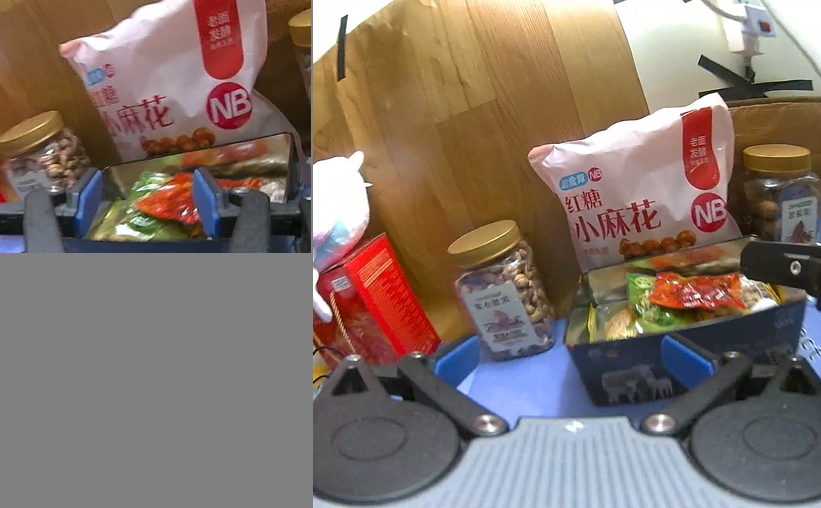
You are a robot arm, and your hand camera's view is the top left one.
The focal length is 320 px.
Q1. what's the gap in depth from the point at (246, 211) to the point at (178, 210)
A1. 181 millimeters

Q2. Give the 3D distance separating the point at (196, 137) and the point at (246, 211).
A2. 229 millimeters

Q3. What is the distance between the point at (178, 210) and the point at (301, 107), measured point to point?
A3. 188 millimeters

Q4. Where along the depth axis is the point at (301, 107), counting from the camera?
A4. 346 millimeters

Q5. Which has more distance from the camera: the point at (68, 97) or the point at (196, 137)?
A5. the point at (68, 97)

